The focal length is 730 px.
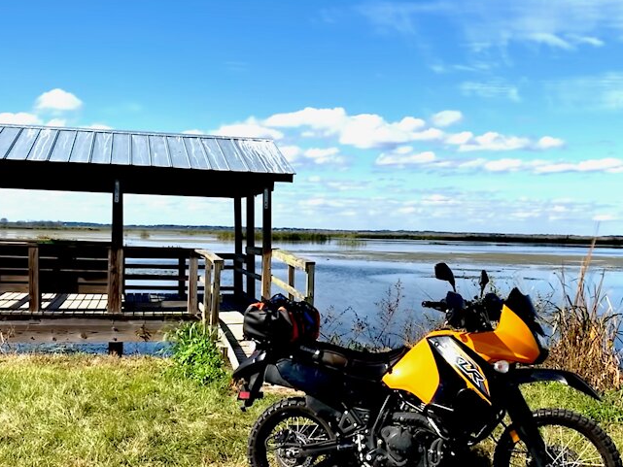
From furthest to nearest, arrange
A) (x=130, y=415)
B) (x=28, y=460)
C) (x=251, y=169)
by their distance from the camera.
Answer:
(x=251, y=169) → (x=130, y=415) → (x=28, y=460)

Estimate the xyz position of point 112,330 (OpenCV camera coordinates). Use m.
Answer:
(-3.13, 1.53, 11.51)

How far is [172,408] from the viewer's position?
640cm

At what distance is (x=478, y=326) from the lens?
3.96m

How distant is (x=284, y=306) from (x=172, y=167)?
759cm

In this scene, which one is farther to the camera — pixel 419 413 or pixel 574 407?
pixel 574 407

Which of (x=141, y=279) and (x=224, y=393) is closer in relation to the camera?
(x=224, y=393)

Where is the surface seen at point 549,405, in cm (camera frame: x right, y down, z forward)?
(222, 160, 665)

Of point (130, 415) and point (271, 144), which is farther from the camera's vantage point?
point (271, 144)

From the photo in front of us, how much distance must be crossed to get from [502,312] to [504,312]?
0.04ft

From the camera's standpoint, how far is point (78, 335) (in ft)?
37.6

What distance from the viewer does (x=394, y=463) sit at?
3973 millimetres

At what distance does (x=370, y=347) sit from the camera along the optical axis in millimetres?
10588

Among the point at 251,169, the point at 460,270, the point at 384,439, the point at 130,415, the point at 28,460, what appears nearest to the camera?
the point at 384,439

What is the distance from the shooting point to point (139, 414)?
6186 millimetres

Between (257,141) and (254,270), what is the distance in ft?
7.93

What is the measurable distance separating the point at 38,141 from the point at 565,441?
33.1ft

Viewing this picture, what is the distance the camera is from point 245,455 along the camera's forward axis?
516cm

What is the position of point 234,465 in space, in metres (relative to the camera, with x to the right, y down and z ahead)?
(-0.52, 1.56, 4.83)

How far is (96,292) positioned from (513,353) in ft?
35.8

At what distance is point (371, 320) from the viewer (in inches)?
596

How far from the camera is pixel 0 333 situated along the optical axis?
11.2 metres

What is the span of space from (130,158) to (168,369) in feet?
16.0
